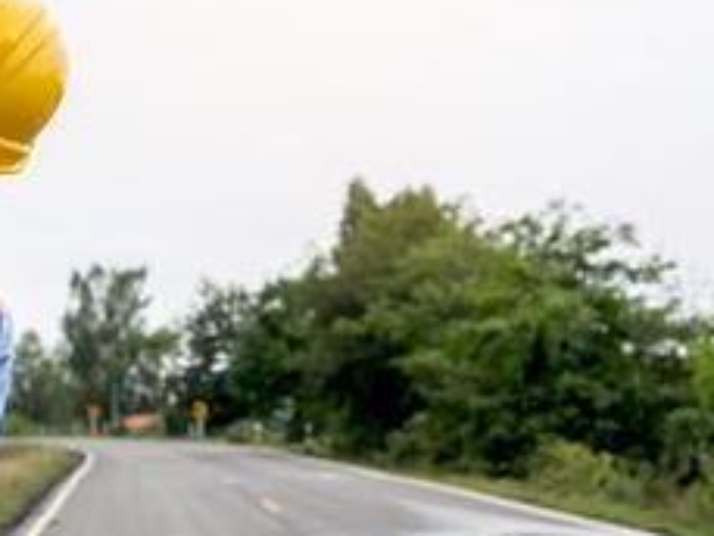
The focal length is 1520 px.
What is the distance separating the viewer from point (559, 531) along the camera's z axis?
1612 centimetres

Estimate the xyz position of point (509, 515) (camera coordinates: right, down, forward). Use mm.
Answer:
(1786, 2942, 18401)

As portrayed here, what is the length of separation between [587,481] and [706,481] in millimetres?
4685

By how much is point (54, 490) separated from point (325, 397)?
22451 mm

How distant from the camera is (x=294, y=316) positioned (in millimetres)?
52681

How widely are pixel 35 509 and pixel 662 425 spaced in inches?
599

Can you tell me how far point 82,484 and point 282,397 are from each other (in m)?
46.6

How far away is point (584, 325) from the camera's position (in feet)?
103

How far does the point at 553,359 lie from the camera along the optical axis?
1253 inches

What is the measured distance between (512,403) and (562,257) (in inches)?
127

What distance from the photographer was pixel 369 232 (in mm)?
46929

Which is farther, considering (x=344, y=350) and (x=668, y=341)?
(x=344, y=350)

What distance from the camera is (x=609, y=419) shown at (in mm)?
31674

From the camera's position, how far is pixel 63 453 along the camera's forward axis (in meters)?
42.8

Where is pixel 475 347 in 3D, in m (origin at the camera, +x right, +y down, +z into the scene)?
(2.49, 1.70, 33.08)

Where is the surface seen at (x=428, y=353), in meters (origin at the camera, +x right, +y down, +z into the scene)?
(1.68, 2.05, 36.90)

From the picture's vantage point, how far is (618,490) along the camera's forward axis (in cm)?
2506

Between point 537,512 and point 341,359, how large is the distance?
25.6 metres

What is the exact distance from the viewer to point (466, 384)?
1343 inches
